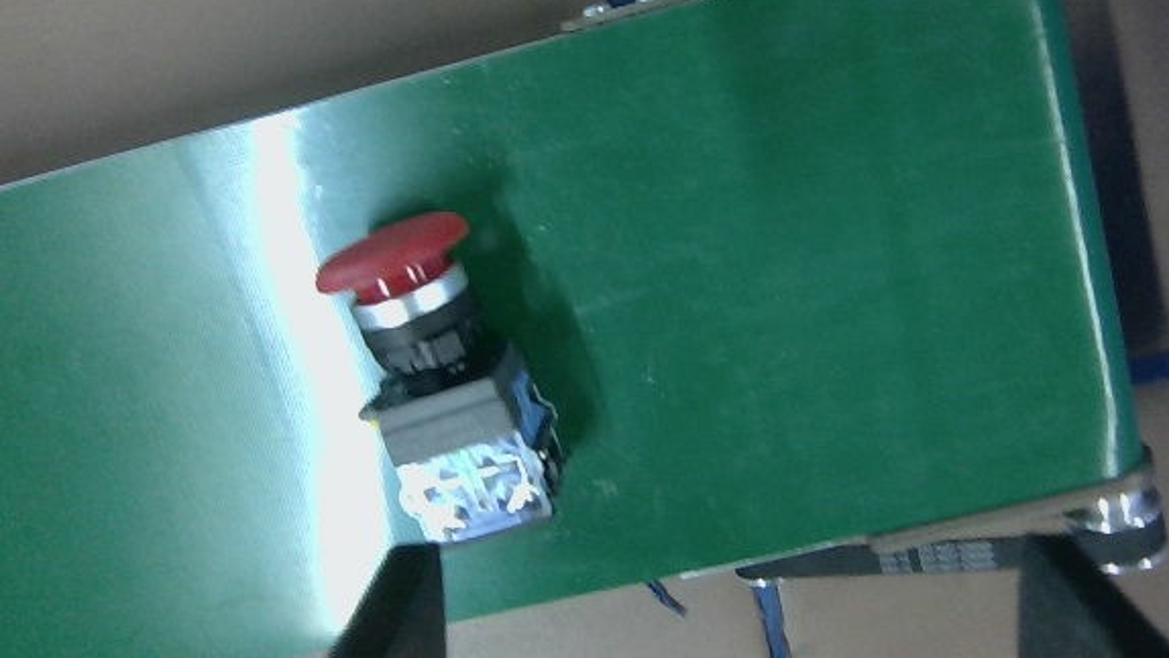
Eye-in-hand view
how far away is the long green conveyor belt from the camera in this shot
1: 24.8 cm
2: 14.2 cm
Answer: 1
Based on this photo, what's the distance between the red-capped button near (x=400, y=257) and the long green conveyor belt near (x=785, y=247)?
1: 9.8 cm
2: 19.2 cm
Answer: 1
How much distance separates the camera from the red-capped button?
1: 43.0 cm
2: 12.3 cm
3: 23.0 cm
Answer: 3
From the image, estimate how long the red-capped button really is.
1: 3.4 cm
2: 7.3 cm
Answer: 1
